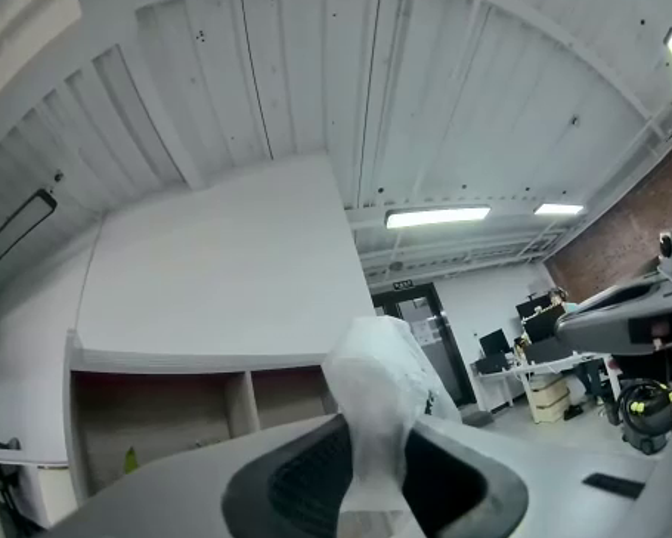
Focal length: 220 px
What's the z-distance of the spot at (495,374) from the camera? In metres, please.
Maybe 2.4 meters.
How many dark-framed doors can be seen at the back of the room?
One door
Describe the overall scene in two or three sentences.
This is an indoor workspace with a white corrugated ceiling, seen at a tilt through a wide-angle lens. A gripper at the bottom holds something white and translucent over a pale surface, with open wooden shelving behind it. On the right there are desks with monitors, a dark-framed door and a brick wall.
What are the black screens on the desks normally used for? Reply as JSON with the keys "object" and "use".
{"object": "computer monitor", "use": "displaying images and text from a computer"}
What's the camera depth reading for the spot at (426,150)? In metres, please.
That's 1.9 meters.
Estimate the camera's range to the spot at (538,252). In metres, please.
It's roughly 3.8 meters from the lens.
